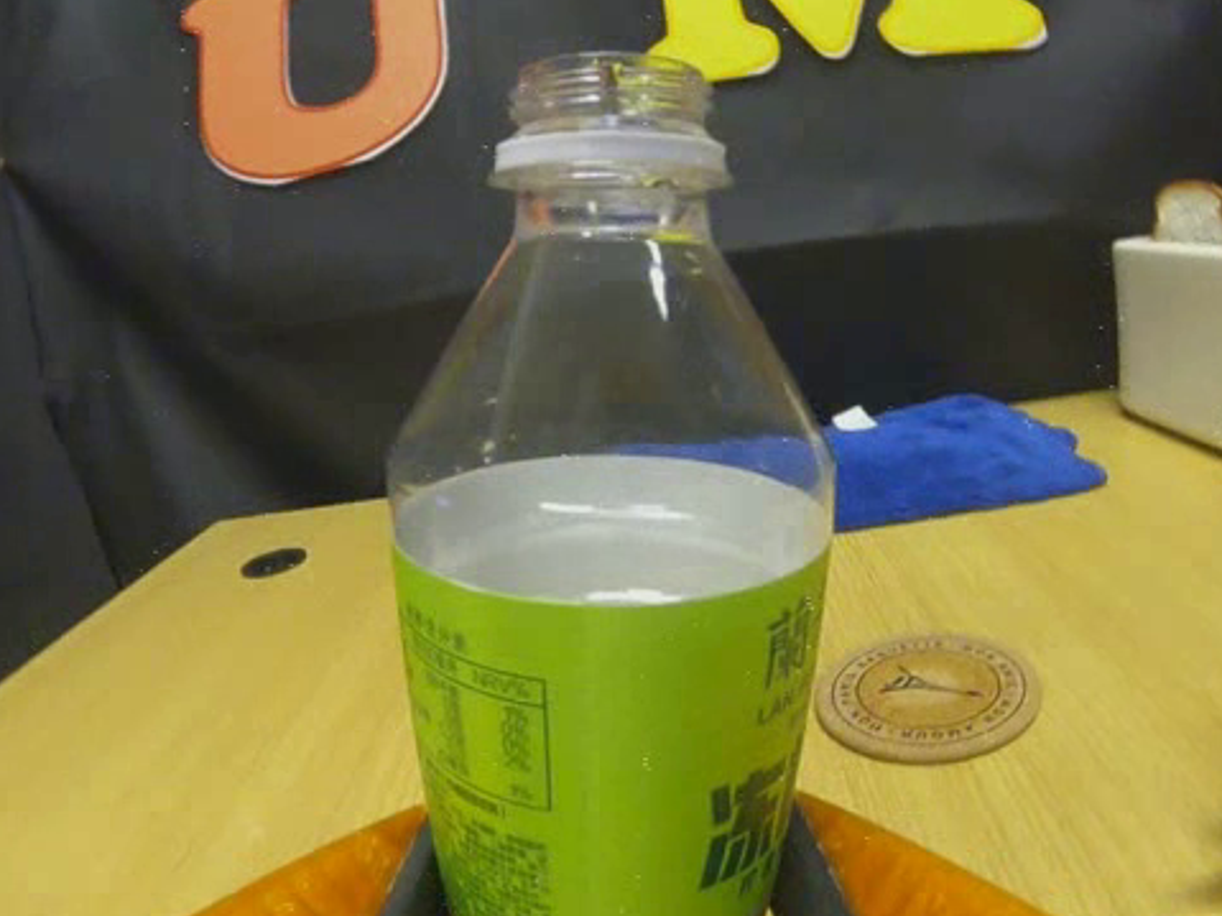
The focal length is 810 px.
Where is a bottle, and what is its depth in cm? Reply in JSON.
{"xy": [605, 468], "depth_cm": 9.1}
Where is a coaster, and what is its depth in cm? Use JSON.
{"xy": [934, 697], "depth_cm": 26.8}
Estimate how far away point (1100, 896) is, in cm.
15.9
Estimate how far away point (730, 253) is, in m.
0.58
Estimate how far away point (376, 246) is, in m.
0.63
